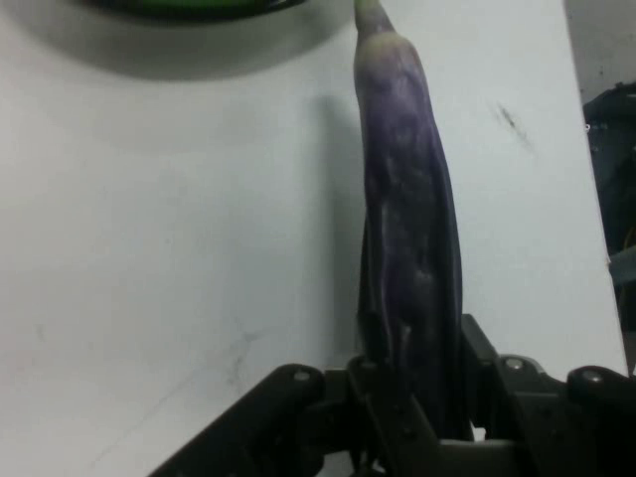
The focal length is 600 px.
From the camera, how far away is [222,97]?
0.253m

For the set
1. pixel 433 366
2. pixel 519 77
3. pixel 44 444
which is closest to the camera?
pixel 433 366

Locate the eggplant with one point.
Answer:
(407, 229)

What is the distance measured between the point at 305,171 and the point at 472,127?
0.074m

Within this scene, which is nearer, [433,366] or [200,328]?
[433,366]

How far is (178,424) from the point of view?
9.00 inches

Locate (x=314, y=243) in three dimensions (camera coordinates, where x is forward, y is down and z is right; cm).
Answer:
(24.3, 0.3, -0.2)

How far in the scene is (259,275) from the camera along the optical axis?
240 mm

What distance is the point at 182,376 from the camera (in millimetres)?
232

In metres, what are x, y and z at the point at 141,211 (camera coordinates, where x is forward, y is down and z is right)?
(0.243, -0.011, -0.071)

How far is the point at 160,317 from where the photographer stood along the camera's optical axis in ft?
0.773

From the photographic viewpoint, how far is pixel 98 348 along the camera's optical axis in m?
0.233

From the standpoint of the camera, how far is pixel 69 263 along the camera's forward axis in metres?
0.238

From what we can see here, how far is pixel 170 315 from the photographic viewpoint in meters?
0.236

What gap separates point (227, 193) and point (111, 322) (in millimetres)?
68

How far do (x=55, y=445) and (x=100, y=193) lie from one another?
98 millimetres

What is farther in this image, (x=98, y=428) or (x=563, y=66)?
(x=563, y=66)

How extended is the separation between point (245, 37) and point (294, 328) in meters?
0.125
